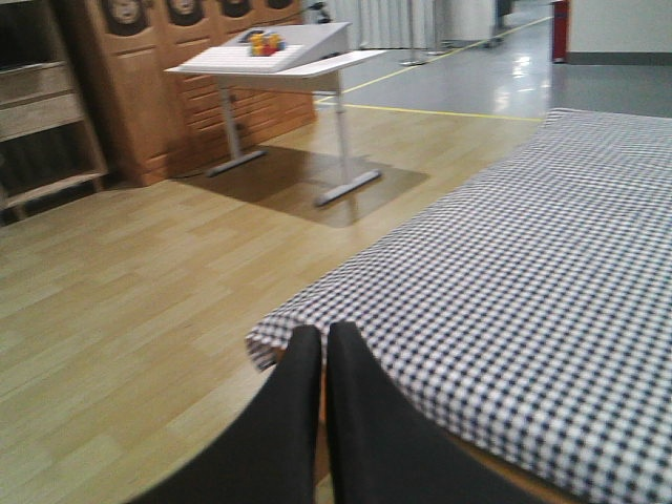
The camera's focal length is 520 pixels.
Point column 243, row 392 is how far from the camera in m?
1.5
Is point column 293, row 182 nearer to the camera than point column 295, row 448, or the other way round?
point column 295, row 448
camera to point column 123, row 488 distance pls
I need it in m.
1.2
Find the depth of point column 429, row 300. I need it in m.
0.9
